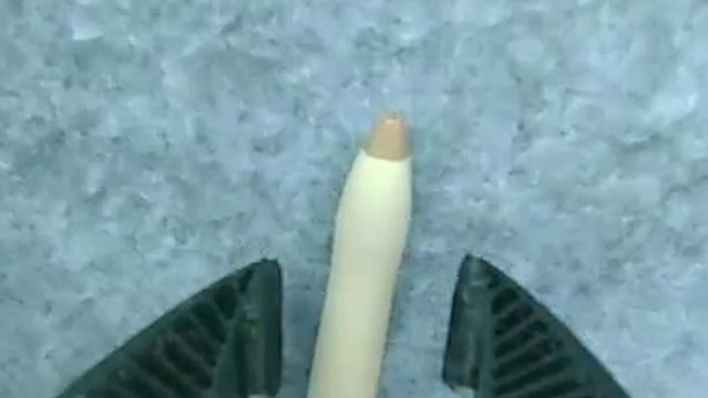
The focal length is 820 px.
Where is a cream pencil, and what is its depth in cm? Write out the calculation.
Position in the image: (356, 277)
Edges: (317, 338), (384, 349)
Size in pixels = sqrt((384 - 317)^2 + (349 - 338)^2) = 68 px
Actual size: about 1.1 cm
Depth = focal length * actual size / size in pixels = 820 * 1.1 / 68 = 13.3 cm
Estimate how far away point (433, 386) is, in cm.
14.0
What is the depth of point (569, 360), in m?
0.101
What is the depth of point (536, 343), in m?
0.105
